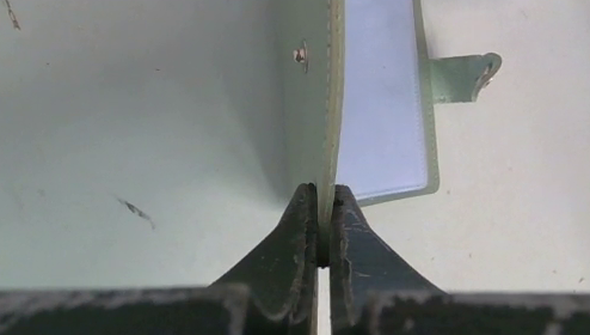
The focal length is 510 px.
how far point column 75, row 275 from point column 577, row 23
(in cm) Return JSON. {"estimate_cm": 30}
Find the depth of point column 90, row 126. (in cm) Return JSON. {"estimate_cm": 17}
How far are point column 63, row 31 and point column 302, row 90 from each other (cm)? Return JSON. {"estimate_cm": 8}
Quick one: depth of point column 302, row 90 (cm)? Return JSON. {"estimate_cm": 18}
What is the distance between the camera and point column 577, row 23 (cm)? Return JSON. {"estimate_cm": 30}
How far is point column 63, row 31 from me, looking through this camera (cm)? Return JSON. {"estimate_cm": 16}
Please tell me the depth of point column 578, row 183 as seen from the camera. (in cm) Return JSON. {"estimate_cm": 29}
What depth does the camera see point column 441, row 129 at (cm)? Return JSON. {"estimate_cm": 24}
